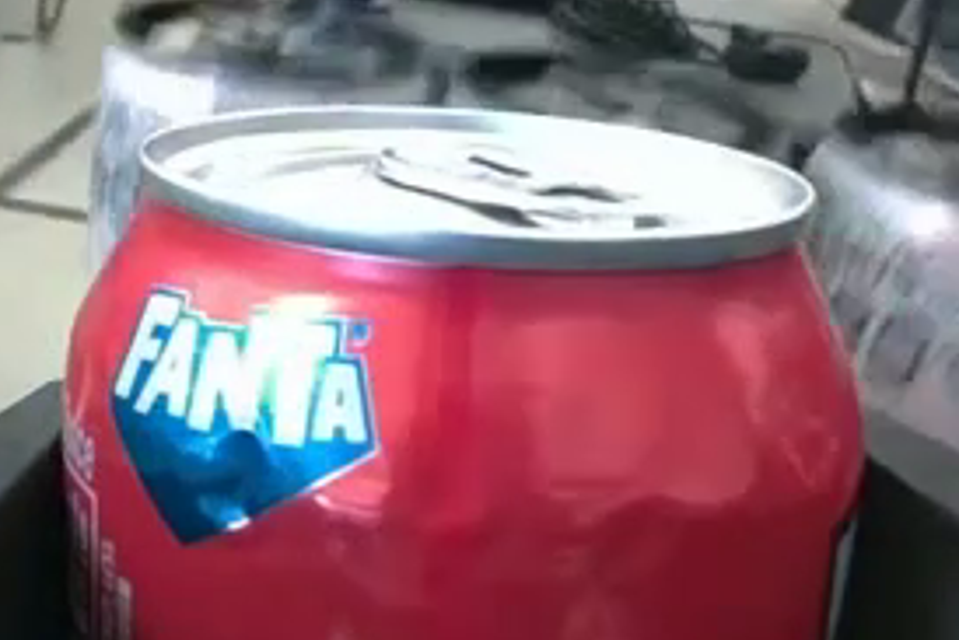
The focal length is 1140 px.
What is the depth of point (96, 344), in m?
0.082
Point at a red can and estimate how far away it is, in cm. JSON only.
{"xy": [460, 452], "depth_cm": 6.8}
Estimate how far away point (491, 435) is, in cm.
6.8
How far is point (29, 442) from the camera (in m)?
0.090
